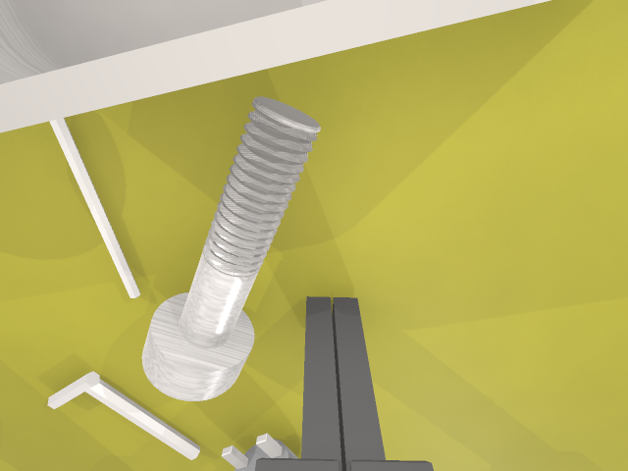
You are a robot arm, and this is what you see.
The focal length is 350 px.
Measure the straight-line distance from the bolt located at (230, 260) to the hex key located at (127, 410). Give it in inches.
5.0
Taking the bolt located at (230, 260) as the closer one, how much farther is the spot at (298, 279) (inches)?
1.5
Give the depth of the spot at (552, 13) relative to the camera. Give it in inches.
3.9
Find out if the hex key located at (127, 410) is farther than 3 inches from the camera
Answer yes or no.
Yes.
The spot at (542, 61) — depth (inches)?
4.1
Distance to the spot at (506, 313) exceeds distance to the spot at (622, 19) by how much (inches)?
2.1
